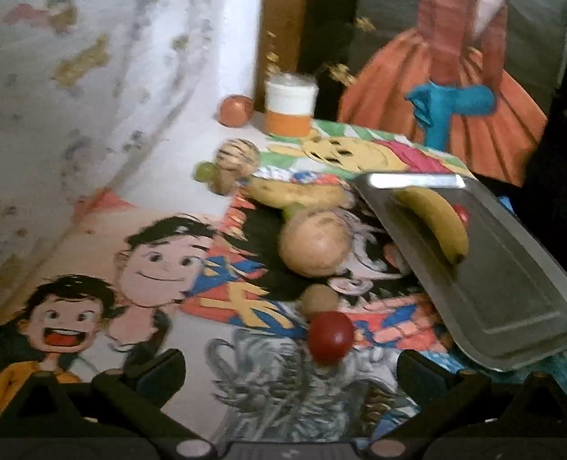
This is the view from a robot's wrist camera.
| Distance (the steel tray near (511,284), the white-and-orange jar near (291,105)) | 398 mm |
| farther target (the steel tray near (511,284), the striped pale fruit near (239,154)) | the striped pale fruit |
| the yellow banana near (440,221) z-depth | 300 mm |
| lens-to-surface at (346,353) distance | 183 mm |
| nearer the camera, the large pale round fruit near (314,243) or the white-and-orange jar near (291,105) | the large pale round fruit |
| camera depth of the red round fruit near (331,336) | 179 mm |
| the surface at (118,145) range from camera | 290 mm |
